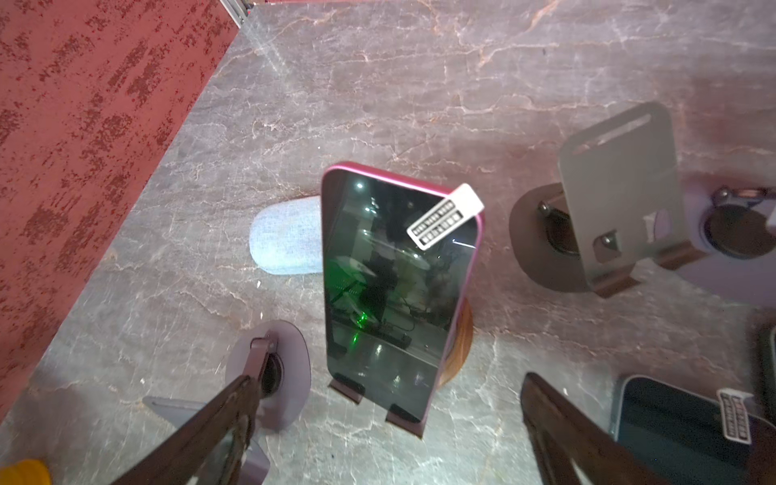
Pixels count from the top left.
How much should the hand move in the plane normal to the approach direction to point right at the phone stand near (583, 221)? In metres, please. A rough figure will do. The sideways and vertical offset from the gripper's axis to the phone stand near (583, 221) is 0.11 m right and 0.03 m up.
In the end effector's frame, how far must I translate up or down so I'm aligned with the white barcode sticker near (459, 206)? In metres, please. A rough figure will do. The up/down offset of the white barcode sticker near (459, 206) from the tool axis, in gripper coordinates, is 0.05 m up.
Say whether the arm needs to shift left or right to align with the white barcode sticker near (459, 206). The white barcode sticker near (459, 206)? right.
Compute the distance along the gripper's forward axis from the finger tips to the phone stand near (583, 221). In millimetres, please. About 72 mm.
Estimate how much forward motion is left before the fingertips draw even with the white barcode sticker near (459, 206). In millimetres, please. 29 mm in the pointing direction.
